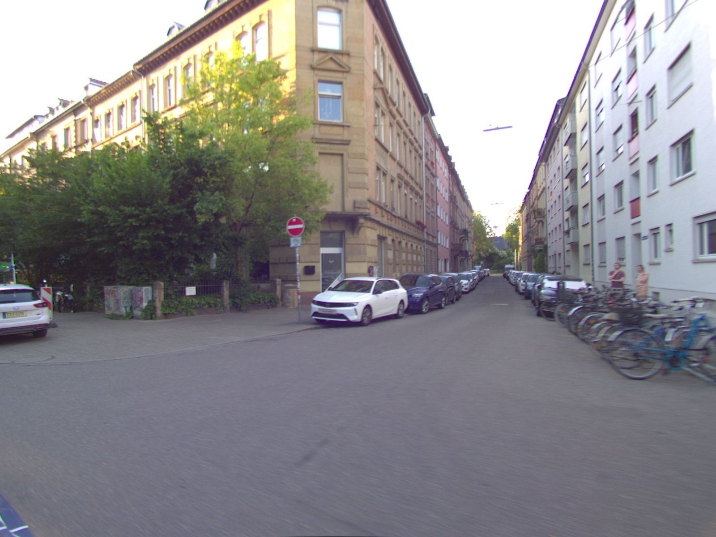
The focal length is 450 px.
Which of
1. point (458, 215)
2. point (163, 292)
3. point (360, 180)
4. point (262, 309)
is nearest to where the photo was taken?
point (163, 292)

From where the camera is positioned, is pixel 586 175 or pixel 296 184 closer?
pixel 296 184

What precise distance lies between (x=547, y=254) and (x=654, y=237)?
39769mm

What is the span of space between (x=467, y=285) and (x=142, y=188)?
83.3 ft

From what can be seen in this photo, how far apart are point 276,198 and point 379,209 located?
28.1ft

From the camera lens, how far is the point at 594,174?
1146 inches

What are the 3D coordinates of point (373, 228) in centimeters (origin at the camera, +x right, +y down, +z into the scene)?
(74, -194, 2248)

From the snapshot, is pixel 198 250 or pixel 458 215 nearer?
pixel 198 250

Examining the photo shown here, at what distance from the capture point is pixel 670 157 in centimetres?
1673

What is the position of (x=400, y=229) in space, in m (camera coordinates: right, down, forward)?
(2.64, -2.40, 28.28)

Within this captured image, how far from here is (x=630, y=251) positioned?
2196 cm

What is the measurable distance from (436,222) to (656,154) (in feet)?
94.8

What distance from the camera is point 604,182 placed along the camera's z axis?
26.6 metres

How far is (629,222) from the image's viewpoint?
2188cm

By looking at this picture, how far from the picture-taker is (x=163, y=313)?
49.0ft

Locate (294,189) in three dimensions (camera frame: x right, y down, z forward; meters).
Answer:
(-2.78, -3.32, 19.30)

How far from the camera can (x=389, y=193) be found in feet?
86.8

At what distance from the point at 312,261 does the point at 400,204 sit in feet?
36.1

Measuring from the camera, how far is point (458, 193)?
77385 mm

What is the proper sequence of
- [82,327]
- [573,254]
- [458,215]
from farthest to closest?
[458,215] → [573,254] → [82,327]

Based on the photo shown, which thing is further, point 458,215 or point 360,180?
point 458,215

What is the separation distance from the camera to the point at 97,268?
18.2m

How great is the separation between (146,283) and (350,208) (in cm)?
966
